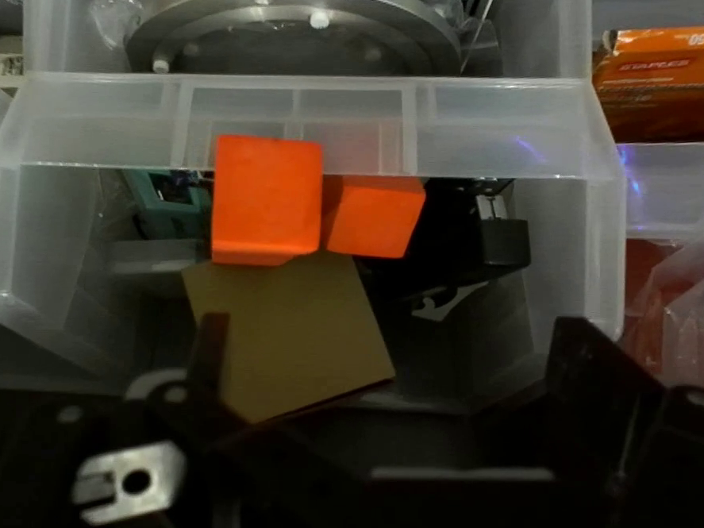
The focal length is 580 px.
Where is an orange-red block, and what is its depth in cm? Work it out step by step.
Pixel: (267, 198)
Edges: (213, 198), (320, 203)
Size in pixels = √((320 − 213)² + (203 − 198)²) = 107 px
True size ≈ 3.5 cm
Depth = focal length × true size ÷ size in pixels = 580 × 3.5 ÷ 107 = 19.0 cm
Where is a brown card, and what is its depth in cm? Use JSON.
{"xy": [305, 345], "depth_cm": 32.6}
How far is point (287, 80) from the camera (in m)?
0.27
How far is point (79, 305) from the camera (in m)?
0.34
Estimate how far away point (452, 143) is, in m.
0.25
